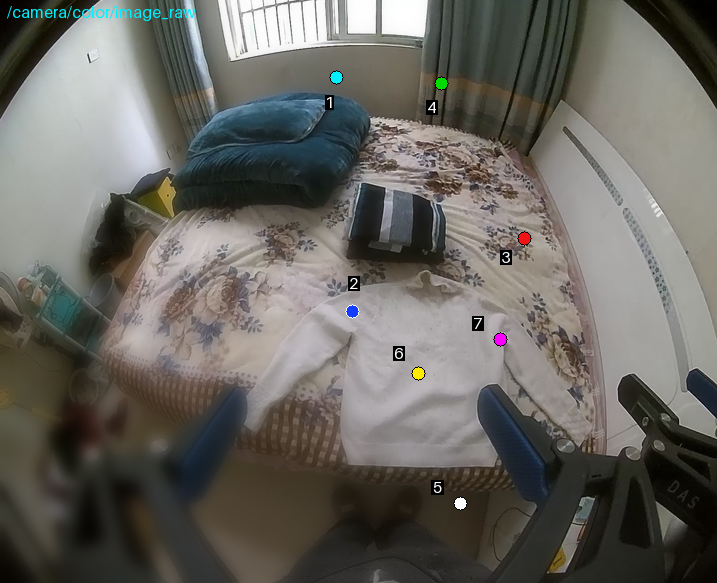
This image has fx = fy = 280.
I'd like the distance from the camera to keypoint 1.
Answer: 1418 mm
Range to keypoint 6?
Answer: 651 mm
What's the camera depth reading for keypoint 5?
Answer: 1122 mm
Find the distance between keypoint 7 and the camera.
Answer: 687 mm
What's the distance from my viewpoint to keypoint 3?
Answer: 892 mm
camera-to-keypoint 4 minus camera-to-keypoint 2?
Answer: 507 mm
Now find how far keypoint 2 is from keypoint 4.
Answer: 1466 mm
